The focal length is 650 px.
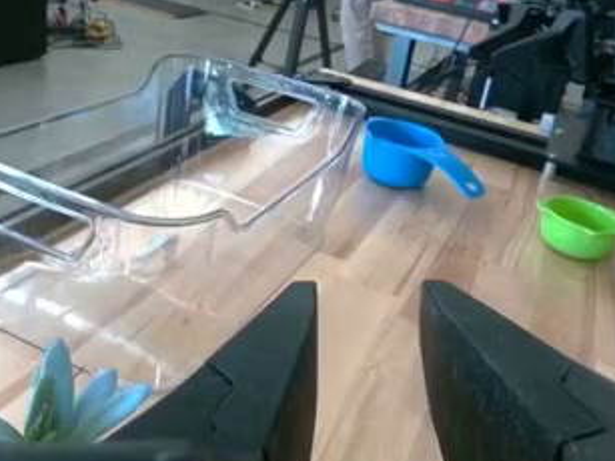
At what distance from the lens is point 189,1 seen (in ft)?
17.333

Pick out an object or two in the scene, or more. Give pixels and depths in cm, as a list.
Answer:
- basket [143, 195]: 52.5 cm

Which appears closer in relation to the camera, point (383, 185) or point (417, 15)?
point (383, 185)

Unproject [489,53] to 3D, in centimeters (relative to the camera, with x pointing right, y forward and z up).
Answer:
(16.5, 57.8, 16.1)

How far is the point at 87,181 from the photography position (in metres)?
0.498

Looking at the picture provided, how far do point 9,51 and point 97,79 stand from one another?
1.701ft

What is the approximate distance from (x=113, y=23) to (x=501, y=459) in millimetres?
5026

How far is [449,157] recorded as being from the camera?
58.7 cm

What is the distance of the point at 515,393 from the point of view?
0.069 meters

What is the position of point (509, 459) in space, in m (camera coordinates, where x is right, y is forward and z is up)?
(0.022, 0.071, -0.025)

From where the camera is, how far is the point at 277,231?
50.6 centimetres

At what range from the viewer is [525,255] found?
0.536m

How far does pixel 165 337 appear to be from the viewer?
376 millimetres

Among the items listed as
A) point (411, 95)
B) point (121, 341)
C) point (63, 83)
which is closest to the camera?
point (121, 341)

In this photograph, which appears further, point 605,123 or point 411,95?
point 411,95

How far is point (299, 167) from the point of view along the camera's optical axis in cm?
62.7

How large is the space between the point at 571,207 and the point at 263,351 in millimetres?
550

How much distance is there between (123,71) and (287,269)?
12.113ft
